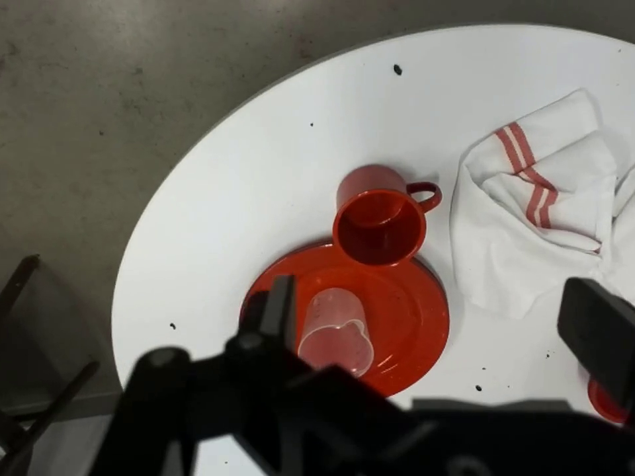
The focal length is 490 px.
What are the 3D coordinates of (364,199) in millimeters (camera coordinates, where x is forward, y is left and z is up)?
(541, -52, 43)

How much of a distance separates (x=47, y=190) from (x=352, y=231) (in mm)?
1324

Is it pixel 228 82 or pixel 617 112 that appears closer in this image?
pixel 617 112

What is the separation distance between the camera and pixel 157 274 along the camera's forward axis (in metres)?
0.616

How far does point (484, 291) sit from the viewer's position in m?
0.557

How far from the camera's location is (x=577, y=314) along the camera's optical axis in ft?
0.489

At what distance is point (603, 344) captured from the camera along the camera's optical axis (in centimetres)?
13.5

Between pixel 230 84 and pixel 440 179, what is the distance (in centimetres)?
96.4

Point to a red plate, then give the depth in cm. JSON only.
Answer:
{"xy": [414, 317], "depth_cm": 61.6}

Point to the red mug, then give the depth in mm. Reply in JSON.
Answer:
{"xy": [374, 184], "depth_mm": 478}

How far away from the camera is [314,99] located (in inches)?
19.61

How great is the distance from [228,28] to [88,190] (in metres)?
0.672

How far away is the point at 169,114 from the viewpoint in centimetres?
139.5

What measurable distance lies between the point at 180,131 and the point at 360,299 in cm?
100.6

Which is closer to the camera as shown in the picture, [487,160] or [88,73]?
[487,160]

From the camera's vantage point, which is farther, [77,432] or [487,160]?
[77,432]

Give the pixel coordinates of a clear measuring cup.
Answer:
(335,324)

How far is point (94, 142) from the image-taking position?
4.746ft

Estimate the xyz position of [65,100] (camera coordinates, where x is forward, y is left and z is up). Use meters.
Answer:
(1.387, 0.705, 0.385)

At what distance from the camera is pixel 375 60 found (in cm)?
47.6
